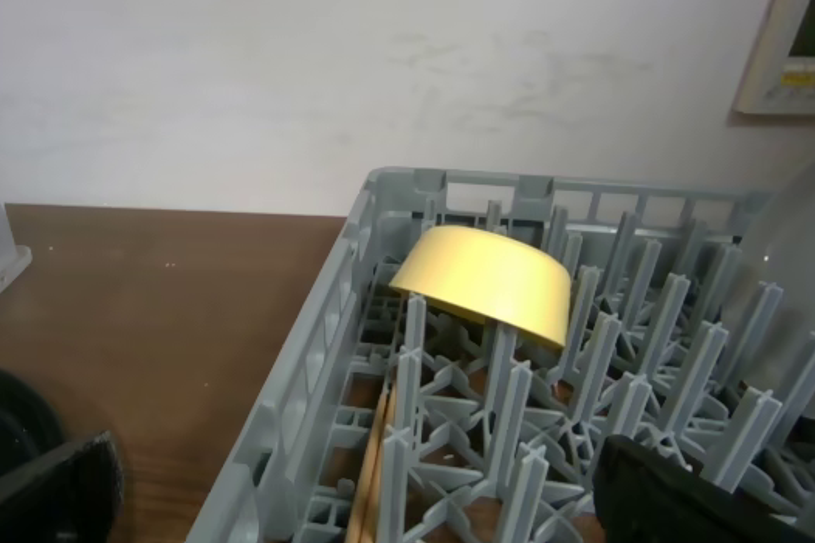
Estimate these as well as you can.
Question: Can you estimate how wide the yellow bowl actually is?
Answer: 5.0 centimeters

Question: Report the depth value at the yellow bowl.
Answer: 28.3 centimeters

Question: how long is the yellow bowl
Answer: 9.8 centimeters

